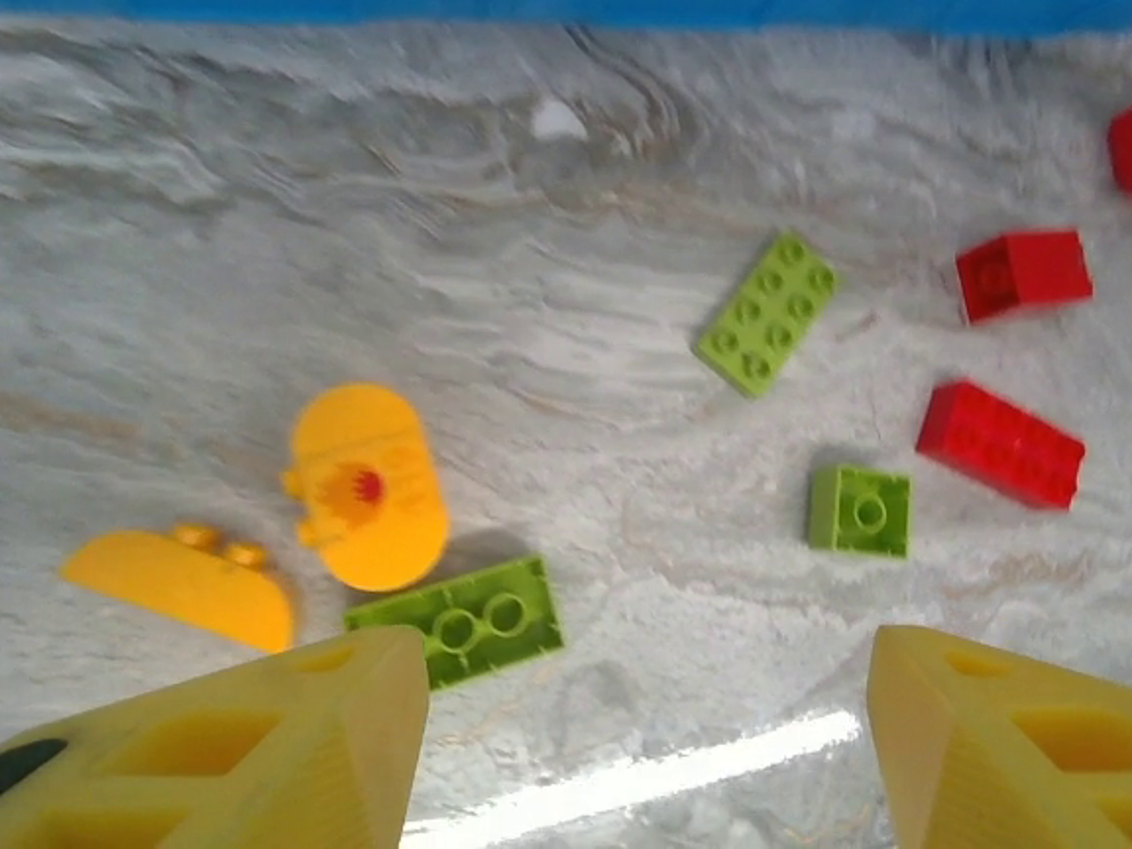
Sliding the small red plastic brick at <1026, 268> over to the red block at <977, 435> would move it in the image in this vertical direction: down.
In order to be centred horizontally, the small red plastic brick at <1026, 268> would have to be shifted to the left.
The direction the red block at <977, 435> must move sideways to be horizontally centred in the image is left.
